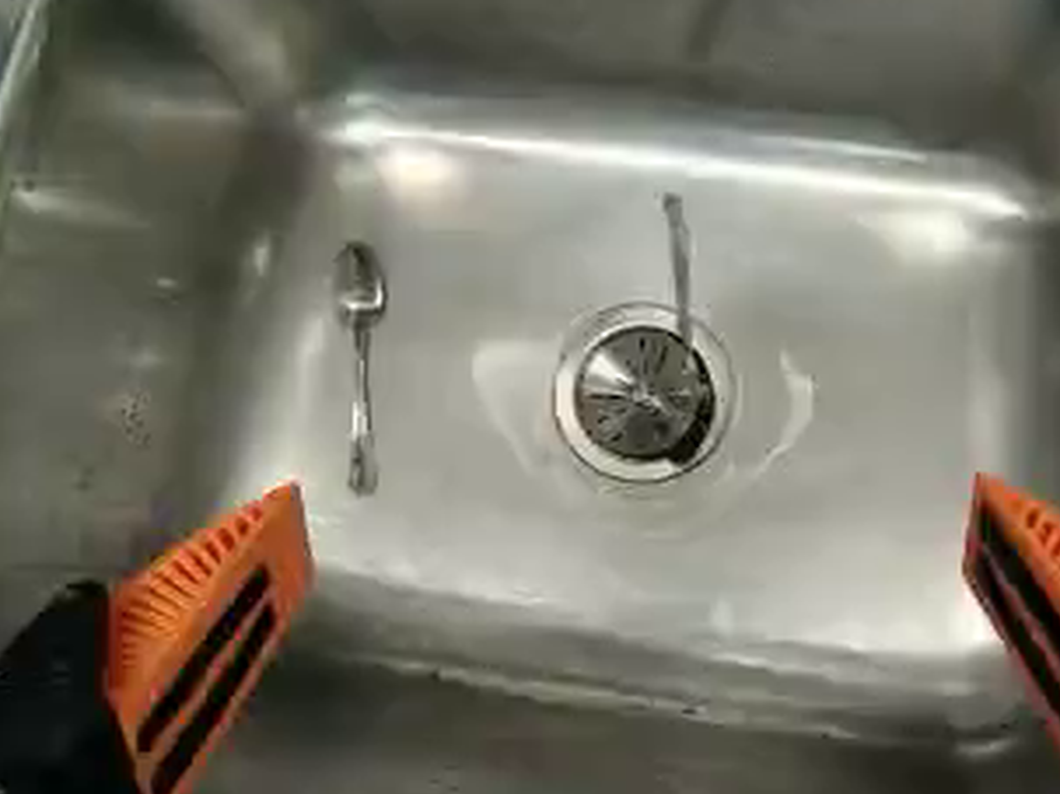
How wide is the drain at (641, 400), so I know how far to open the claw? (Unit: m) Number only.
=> 0.110
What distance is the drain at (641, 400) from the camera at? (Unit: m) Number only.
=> 0.539
